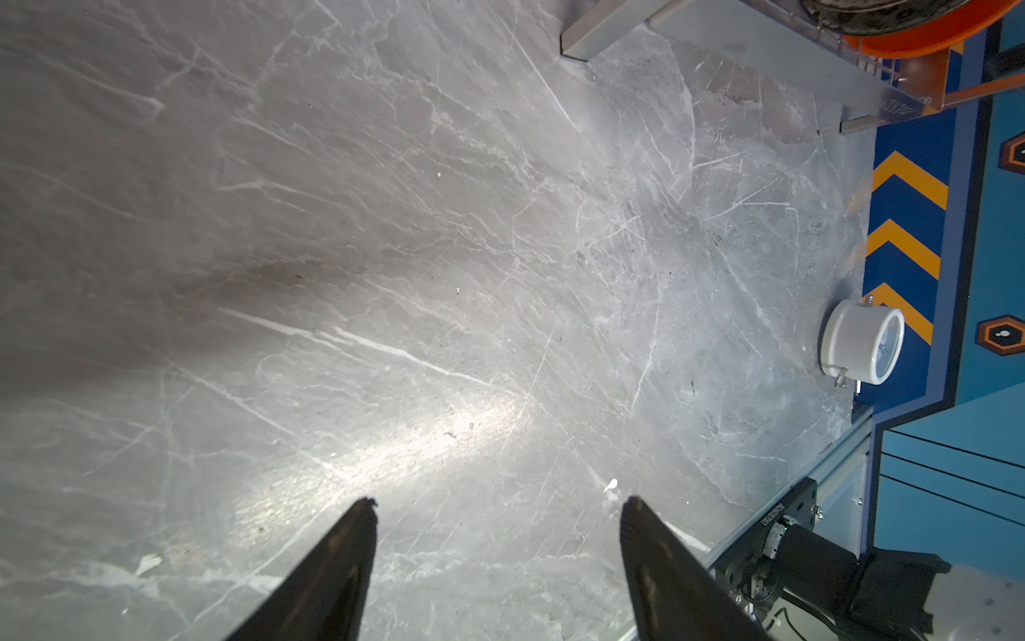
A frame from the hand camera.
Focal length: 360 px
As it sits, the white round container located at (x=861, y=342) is 4.8 cm tall.
